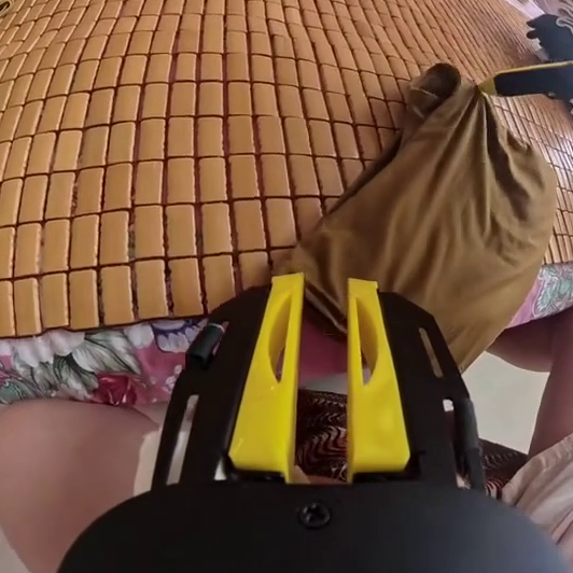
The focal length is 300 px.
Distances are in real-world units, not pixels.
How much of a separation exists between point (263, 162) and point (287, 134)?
39 mm

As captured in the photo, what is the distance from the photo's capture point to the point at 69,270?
19.6cm

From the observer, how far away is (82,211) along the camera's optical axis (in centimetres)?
20.5

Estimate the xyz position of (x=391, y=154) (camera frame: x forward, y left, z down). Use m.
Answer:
(0.270, -0.101, -0.131)

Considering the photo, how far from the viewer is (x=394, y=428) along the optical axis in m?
0.065

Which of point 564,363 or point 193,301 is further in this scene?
point 564,363

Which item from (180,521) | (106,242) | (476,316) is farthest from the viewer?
(476,316)

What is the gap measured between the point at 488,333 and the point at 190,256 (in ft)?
0.998

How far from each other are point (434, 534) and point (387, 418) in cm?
3.0

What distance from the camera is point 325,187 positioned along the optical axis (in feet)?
0.823

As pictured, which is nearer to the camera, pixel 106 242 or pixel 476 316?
pixel 106 242

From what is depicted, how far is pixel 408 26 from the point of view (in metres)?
0.336

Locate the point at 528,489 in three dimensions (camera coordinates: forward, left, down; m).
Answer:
(0.219, -0.255, 0.230)

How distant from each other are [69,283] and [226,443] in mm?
197

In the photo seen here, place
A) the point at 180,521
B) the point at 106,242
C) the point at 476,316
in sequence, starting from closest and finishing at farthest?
the point at 180,521, the point at 106,242, the point at 476,316

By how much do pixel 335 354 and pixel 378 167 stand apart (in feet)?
0.578

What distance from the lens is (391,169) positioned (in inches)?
10.05

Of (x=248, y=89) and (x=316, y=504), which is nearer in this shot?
(x=316, y=504)

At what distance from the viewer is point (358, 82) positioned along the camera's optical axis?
28.2 cm

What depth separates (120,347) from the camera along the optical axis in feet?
0.673

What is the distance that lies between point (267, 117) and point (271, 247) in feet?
0.403

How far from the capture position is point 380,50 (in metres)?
0.301

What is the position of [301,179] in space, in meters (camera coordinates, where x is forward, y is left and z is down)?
(0.247, -0.011, -0.090)
